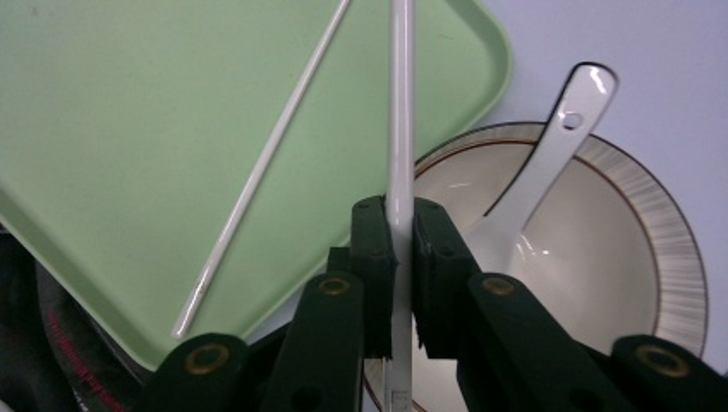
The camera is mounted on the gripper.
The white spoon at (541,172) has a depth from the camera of 6 in.
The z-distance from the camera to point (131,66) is 8 in.
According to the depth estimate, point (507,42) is 8 in from the camera.
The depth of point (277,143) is 8 in.
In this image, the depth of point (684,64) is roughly 9 in.
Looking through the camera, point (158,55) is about 8 in away.
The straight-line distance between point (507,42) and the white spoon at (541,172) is 4 in.
